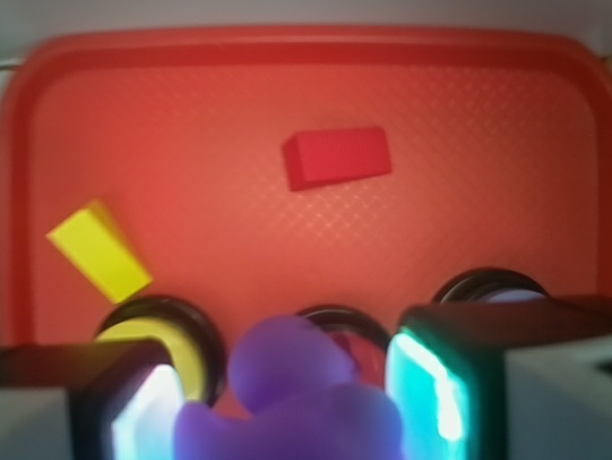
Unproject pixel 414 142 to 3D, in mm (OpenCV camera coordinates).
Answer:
(68, -55, 236)

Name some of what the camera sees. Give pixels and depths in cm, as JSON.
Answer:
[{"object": "red tray", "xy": [224, 90], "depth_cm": 23.1}]

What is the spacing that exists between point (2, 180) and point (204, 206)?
134 millimetres

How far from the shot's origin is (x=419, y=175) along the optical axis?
0.24 meters

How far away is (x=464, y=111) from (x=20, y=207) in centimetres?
29.4

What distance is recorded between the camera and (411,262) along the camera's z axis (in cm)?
23.8

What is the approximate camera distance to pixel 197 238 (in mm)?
234

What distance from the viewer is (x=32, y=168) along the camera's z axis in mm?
230

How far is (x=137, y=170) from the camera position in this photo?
0.23 metres

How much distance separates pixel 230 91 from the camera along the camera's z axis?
23.1cm

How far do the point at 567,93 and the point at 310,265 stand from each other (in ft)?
0.66

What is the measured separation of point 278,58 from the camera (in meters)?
0.23

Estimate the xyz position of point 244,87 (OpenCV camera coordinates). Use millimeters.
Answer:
(-38, -89, 232)

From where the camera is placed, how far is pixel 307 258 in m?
0.24

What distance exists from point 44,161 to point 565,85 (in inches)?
13.62
